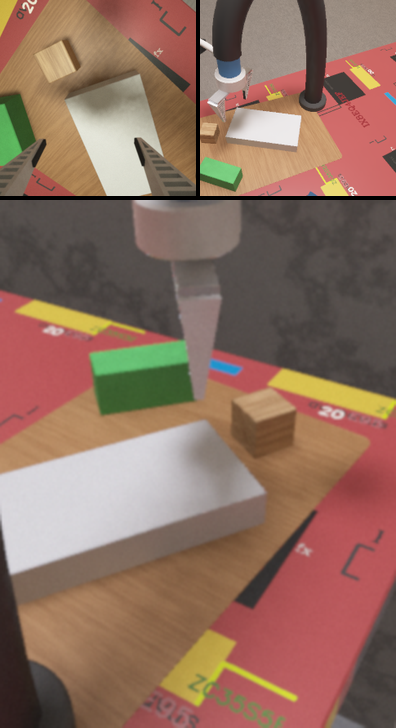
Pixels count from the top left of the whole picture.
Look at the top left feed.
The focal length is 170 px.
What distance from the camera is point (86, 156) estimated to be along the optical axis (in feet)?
0.97

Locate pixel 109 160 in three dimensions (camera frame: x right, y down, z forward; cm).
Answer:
(1.7, 9.6, 25.7)

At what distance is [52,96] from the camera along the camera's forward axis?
26.2 centimetres

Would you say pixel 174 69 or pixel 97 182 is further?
pixel 97 182

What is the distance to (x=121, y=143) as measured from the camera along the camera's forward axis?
247mm

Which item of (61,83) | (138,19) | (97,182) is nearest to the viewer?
(138,19)

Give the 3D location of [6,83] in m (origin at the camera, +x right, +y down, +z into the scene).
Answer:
(-0.143, -0.022, 0.257)

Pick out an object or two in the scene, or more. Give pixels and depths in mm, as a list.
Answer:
- box [115,131]: 241 mm
- block [57,61]: 204 mm

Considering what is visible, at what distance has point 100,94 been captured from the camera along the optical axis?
22.4cm

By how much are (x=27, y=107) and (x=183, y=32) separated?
10.10 inches

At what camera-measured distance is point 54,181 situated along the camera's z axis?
0.32 m

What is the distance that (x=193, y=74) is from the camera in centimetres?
24.4

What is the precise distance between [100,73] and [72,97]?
56mm

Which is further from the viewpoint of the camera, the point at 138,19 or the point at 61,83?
the point at 61,83

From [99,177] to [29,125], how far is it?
0.464ft

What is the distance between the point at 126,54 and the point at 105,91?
0.209 ft

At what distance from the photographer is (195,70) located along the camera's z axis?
243 mm

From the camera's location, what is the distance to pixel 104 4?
22.0cm
